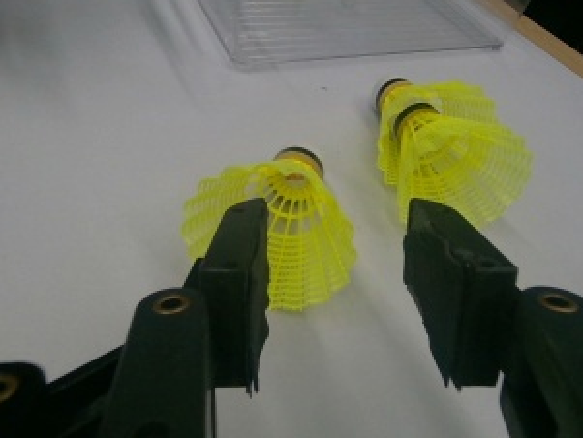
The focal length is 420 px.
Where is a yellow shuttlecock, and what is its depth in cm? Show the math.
Location: (454, 159)
Opposite edges: (378, 150), (531, 156)
Size in pixels = sqrt((531 - 378)^2 + (156 - 150)^2) = 153 px
True size: about 7.4 cm
Distance from the camera = focal length * true size / size in pixels = 420 * 7.4 / 153 = 20.3 cm
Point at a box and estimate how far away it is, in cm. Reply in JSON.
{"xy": [285, 16], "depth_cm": 33.5}
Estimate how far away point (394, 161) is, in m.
0.226
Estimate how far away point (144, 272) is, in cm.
17.4
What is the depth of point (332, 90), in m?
0.284
